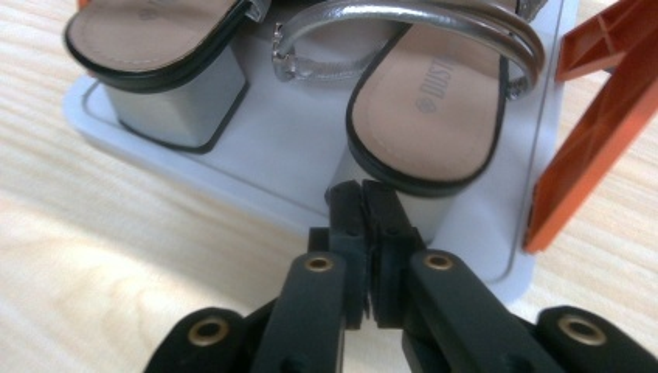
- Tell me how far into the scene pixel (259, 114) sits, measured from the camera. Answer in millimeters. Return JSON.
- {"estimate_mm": 173}
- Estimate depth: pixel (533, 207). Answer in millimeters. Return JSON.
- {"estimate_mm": 153}
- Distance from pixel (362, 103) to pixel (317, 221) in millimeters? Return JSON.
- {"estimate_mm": 58}
